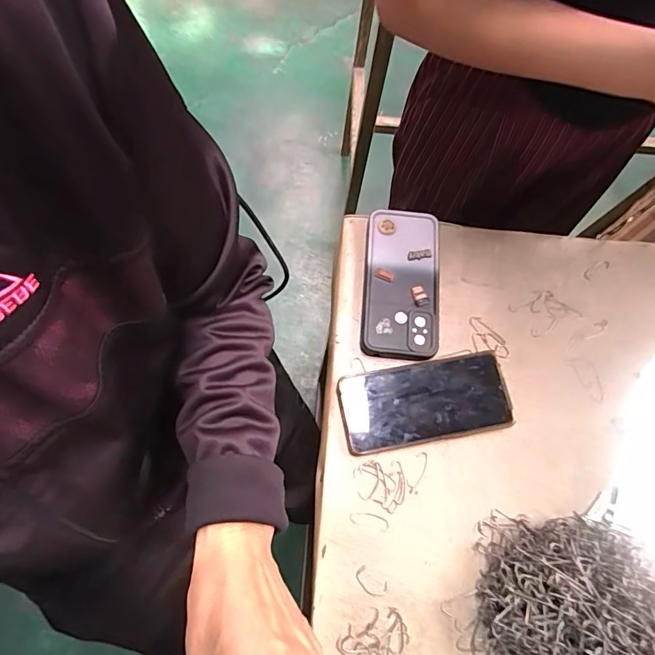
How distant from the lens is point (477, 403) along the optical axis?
0.440 m

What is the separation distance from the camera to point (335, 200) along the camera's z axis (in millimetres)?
1428

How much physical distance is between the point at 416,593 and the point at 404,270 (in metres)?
0.317

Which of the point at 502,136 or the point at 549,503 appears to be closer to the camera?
the point at 549,503

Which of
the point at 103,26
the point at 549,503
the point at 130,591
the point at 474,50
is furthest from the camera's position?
the point at 130,591

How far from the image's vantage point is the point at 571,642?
1.090 ft

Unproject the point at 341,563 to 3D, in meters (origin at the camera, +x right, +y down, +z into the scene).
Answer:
(0.013, 0.216, 0.390)

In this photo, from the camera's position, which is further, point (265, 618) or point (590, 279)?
point (590, 279)

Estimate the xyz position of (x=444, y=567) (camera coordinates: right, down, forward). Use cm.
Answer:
(10.7, 22.1, 39.7)

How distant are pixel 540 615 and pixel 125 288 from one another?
38.9 centimetres

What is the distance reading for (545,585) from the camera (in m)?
0.353

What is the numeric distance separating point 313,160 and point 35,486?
143.5cm

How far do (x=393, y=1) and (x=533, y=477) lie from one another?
17.43 inches

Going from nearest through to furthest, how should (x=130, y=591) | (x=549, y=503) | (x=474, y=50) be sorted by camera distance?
(x=474, y=50), (x=549, y=503), (x=130, y=591)

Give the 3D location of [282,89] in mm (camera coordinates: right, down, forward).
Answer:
(-167, -857, 1590)

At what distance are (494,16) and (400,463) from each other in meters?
0.379

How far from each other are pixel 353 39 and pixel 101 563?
1841 mm

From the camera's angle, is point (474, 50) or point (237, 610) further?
point (474, 50)

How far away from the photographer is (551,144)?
0.485 meters

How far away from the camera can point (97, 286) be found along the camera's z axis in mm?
196

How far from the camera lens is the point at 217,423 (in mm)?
280

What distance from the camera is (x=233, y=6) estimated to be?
1.714m

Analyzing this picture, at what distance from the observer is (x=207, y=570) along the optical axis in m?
0.233
